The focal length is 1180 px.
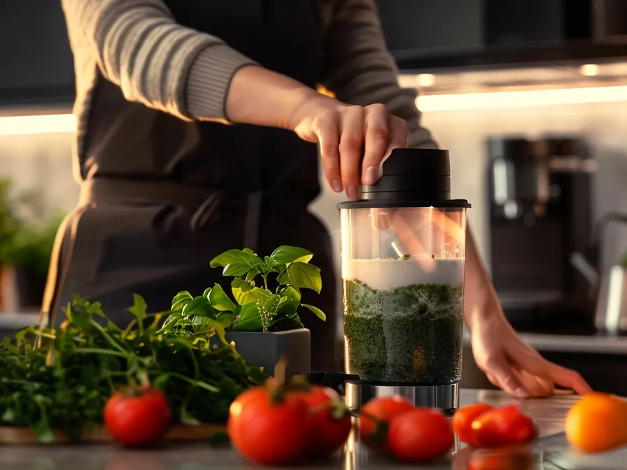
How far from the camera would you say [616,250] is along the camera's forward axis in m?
2.91

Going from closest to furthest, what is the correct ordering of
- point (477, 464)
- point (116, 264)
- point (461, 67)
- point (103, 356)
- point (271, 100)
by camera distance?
1. point (477, 464)
2. point (103, 356)
3. point (271, 100)
4. point (116, 264)
5. point (461, 67)

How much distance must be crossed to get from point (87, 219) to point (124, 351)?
0.69 metres

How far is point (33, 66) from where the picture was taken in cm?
316

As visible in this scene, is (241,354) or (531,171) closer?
(241,354)

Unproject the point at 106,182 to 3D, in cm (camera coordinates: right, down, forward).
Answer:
(-28, -7, 160)

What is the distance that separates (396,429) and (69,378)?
251 mm

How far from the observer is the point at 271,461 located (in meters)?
0.76

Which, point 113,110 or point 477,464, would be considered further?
point 113,110

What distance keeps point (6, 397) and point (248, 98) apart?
0.41m

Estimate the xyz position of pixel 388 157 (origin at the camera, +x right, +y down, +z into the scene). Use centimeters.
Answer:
(6, -6, 94)

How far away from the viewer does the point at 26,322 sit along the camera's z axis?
9.09 feet

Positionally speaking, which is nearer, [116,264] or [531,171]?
[116,264]

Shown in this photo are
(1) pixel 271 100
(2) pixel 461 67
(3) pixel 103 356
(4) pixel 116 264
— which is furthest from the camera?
(2) pixel 461 67

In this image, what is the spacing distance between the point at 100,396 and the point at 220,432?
91 mm

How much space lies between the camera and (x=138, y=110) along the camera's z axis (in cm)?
157

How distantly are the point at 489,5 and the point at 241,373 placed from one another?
1734 mm

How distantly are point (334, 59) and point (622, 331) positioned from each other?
96 cm

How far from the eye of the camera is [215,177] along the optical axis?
159 cm

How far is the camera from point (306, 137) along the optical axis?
3.43 ft

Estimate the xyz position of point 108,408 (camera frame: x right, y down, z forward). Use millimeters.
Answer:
(-142, 120, 814)

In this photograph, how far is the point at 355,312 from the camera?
38.4 inches

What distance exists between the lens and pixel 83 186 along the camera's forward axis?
64.3 inches
